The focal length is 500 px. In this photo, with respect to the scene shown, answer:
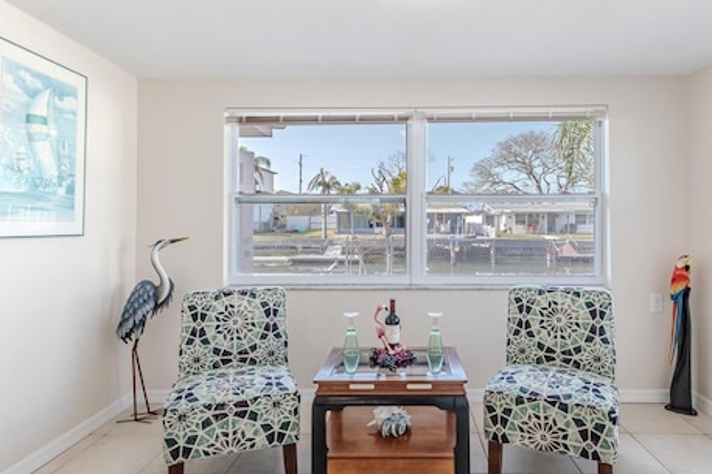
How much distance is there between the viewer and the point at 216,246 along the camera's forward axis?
370 cm

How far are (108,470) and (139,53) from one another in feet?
7.88

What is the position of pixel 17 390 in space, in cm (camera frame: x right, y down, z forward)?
(-169, 78, 266)

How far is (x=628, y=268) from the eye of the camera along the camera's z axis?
335 cm

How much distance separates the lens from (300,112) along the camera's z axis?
370 centimetres

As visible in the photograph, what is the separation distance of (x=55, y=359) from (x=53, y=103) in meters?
1.40

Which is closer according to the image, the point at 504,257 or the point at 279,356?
the point at 279,356

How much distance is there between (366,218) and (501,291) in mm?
1129

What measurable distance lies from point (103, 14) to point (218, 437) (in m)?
2.18

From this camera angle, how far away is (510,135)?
3.61 m

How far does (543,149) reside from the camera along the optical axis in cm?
359

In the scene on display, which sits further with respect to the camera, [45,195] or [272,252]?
[272,252]

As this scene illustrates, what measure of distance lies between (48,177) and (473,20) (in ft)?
7.85

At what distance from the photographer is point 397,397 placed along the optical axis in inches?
90.5

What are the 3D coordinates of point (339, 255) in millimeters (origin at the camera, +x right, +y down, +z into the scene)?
(-110, 145, 3745)

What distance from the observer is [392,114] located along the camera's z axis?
12.0ft

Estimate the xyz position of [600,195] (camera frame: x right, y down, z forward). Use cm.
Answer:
(180, -31, 350)

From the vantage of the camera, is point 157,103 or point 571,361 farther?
point 157,103

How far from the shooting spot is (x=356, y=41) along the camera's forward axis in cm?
294

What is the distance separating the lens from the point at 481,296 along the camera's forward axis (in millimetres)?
3488

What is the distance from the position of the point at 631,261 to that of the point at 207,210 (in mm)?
3052
